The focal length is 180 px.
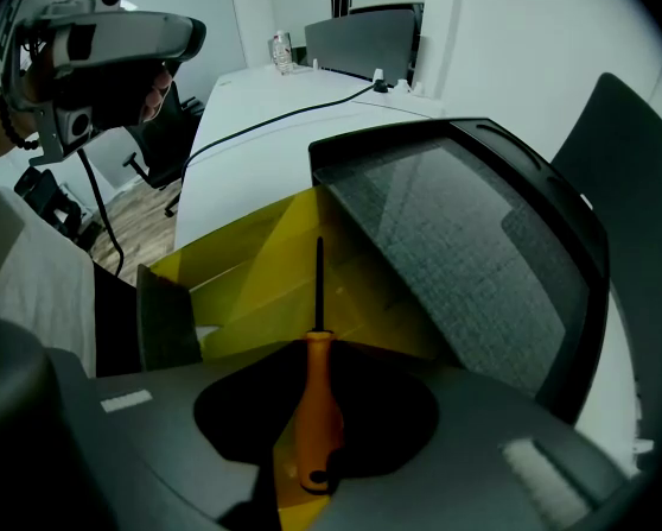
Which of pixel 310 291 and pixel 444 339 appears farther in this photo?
pixel 310 291

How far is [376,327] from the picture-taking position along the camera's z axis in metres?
0.12

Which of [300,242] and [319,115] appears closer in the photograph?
[300,242]

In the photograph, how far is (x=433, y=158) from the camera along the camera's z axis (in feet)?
0.38

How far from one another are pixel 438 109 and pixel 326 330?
1.806ft

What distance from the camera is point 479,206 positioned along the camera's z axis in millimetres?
96

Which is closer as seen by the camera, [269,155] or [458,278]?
[458,278]

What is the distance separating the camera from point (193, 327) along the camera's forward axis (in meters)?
0.12

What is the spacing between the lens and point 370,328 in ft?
0.40

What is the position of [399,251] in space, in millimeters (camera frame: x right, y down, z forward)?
(33, -7, 83)

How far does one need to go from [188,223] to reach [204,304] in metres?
0.11

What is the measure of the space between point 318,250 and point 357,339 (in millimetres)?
73

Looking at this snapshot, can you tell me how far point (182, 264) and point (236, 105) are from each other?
57.9 cm

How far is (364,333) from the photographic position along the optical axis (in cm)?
12.1

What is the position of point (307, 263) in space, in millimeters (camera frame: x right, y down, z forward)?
(-19, -2, 143)

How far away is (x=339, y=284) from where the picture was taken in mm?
136

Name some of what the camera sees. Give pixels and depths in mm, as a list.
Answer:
- screwdriver (317, 393): 105 mm
- grey-lined lid (459, 251): 82 mm
- yellow container (234, 263): 136 mm

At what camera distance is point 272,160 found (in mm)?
215
